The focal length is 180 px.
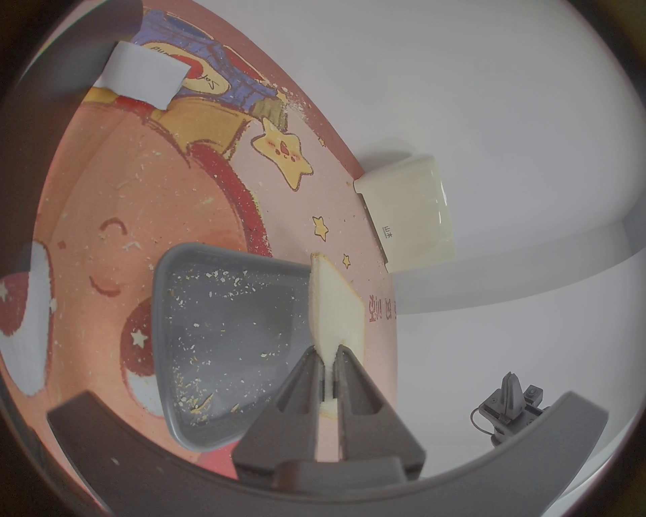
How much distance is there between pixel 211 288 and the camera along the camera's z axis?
0.088 meters

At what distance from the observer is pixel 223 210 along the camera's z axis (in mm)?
105

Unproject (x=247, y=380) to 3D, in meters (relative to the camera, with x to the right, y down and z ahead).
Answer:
(-0.048, 0.076, 0.090)

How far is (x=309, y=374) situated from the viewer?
65mm

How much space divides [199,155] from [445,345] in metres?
1.078

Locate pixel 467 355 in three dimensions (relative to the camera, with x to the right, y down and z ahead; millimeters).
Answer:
(709, 474, 639)

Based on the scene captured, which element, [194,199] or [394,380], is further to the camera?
[394,380]

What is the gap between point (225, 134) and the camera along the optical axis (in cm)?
11.1

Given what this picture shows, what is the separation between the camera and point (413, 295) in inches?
41.15

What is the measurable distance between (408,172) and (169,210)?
330mm

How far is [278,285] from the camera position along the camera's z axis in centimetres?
12.8

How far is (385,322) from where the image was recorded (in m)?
0.334

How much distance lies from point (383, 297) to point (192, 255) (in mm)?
339

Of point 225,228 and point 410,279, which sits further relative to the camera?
point 410,279

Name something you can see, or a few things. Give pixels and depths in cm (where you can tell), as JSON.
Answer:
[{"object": "thin slab", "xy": [337, 306]}, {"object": "tray", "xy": [222, 323], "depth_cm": 8.9}]

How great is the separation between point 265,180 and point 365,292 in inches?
8.44

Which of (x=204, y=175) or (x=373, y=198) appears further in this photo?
(x=373, y=198)

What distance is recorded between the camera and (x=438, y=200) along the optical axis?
0.275 m
